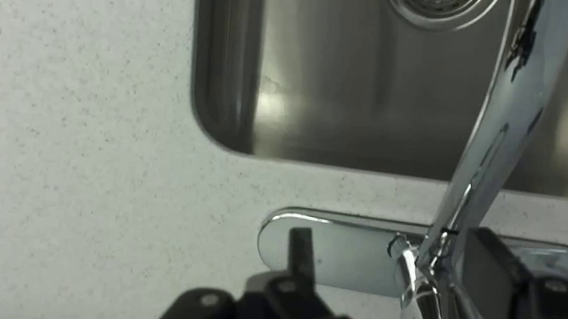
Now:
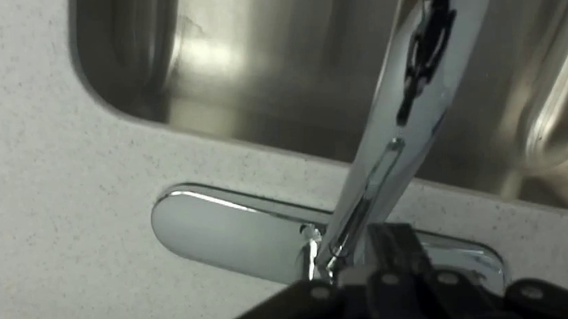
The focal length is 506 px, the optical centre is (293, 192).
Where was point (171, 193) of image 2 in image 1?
[275, 217]
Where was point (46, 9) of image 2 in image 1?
[173, 66]
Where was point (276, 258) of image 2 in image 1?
[374, 270]
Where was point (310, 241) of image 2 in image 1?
[404, 251]
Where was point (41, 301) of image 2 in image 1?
out of view
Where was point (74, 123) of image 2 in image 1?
[191, 161]
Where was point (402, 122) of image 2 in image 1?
[510, 104]
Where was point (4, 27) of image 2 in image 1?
[138, 84]
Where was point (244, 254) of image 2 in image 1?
[343, 270]
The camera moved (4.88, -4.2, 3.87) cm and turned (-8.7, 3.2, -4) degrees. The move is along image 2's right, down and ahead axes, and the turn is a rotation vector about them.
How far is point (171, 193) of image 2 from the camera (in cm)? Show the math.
In image 1: (275, 217)
Lens distortion: small
Without the rotation = (275, 217) rotated by (8.7, -3.2, 4) degrees = (247, 138)
Disparity in x = 247 - 171 = 76 px
Pixels from centre = 247 - 293 = -46 px
Depth = (focal length * move right - pixels from centre * move ahead) / disparity = (506 * 4.88 - (-46) * 3.87) / 76 = (2469.28 - (-178.02)) / 76 = 2647.3 / 76 = 34.8 cm
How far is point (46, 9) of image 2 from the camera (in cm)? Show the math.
In image 1: (173, 66)
Lens distortion: small
Without the rotation = (173, 66) rotated by (8.7, -3.2, 4) degrees = (148, -32)
Disparity in x = 148 - 46 = 102 px
Pixels from centre = 148 - 293 = -145 px
Depth = (focal length * move right - pixels from centre * move ahead) / disparity = (506 * 4.88 - (-145) * 3.87) / 102 = (2469.28 - (-561.15)) / 102 = 3030.43 / 102 = 29.7 cm
